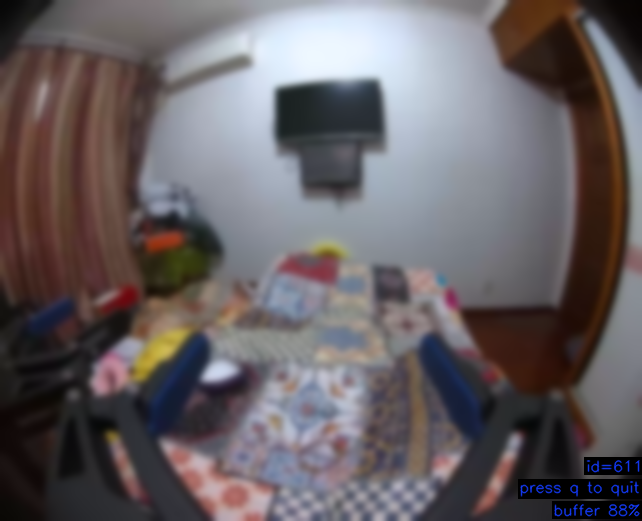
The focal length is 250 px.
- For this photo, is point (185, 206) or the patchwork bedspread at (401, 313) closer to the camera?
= patchwork bedspread at (401, 313)
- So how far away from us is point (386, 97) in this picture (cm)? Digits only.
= 135
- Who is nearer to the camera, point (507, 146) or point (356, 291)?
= point (356, 291)
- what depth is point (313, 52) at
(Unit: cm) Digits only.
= 132
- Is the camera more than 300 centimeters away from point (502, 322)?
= no
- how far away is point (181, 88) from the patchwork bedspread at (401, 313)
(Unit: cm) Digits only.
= 247
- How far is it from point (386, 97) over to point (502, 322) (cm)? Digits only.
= 191
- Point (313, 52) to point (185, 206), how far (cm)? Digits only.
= 152
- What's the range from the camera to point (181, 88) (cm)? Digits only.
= 160
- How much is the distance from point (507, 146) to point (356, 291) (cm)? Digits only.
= 161
